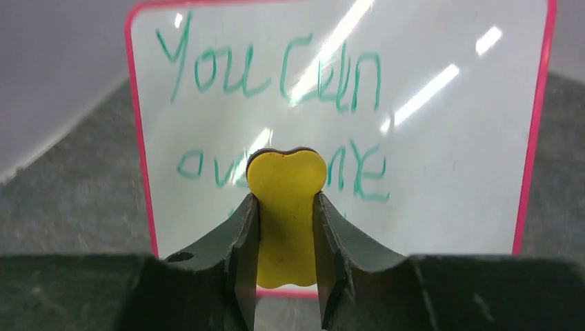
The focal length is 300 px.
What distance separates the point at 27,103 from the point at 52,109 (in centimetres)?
3.5

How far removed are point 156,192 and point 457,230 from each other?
0.283 metres

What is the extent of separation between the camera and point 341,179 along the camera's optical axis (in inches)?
10.52

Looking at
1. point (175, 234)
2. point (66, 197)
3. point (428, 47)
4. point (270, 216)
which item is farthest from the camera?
point (66, 197)

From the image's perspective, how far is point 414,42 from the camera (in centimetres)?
23.7

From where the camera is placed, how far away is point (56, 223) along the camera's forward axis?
1.297 ft

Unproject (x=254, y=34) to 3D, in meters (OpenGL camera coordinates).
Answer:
(-0.030, 0.112, -0.251)

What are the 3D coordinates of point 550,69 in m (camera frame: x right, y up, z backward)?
(0.372, 0.140, -0.425)

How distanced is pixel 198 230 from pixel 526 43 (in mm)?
322

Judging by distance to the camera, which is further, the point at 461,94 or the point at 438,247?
the point at 438,247

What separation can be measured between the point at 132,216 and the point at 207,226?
15.7 cm

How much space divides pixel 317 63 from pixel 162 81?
14.0 centimetres

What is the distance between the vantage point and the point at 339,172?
0.873 ft

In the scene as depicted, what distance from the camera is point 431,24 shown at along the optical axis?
23.3cm

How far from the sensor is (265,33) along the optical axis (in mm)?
250

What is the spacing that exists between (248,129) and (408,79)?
0.463 feet

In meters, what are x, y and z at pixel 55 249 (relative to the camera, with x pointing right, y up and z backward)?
(-0.301, -0.107, -0.378)

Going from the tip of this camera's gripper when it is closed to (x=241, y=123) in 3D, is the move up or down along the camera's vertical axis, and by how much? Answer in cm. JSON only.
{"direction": "up", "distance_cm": 5.5}

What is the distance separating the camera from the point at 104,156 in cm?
43.9

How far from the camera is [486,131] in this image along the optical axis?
24.3cm

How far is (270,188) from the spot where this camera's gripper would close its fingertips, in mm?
16

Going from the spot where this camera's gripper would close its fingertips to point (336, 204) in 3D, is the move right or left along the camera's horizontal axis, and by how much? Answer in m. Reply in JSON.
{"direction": "right", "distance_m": 0.043}

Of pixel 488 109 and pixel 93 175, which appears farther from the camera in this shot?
pixel 93 175

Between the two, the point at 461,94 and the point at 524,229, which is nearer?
the point at 461,94

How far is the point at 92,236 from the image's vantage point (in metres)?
0.380

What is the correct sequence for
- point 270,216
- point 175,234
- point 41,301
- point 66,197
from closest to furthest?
point 41,301, point 270,216, point 175,234, point 66,197

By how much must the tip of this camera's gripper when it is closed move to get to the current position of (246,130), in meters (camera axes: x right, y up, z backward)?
(-0.038, 0.049, -0.119)
